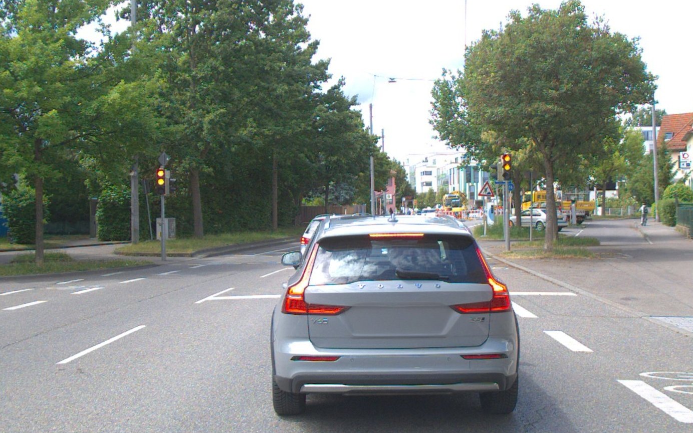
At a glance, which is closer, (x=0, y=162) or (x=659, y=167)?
(x=0, y=162)

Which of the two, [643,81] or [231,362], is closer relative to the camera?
[231,362]

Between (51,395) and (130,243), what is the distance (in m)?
29.7

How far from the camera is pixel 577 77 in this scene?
22442mm

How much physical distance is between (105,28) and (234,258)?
971cm

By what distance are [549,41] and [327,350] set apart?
61.6ft

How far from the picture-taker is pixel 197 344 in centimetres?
990

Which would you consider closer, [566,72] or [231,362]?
[231,362]

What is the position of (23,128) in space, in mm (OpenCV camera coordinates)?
(-9913, -2573, 24775)

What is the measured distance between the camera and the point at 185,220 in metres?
47.6

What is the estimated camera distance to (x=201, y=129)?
34105 mm

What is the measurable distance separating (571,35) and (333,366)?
1904 centimetres

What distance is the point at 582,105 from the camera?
22.6 meters

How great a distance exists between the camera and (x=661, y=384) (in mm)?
7355

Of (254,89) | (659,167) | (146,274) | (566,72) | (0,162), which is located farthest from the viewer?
(659,167)

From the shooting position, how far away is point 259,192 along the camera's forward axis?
190 ft

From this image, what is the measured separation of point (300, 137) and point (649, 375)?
159 ft

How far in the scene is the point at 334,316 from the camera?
5.42 metres

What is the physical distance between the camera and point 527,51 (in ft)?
74.0

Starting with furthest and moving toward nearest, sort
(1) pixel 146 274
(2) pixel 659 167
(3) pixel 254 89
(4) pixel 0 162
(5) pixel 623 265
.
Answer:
(2) pixel 659 167 → (3) pixel 254 89 → (4) pixel 0 162 → (1) pixel 146 274 → (5) pixel 623 265

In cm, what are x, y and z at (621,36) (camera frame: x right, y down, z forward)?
(777, -484, 2286)

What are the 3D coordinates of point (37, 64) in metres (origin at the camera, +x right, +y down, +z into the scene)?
(-8.37, -3.92, 21.88)

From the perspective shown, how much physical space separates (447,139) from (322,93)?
10478 mm
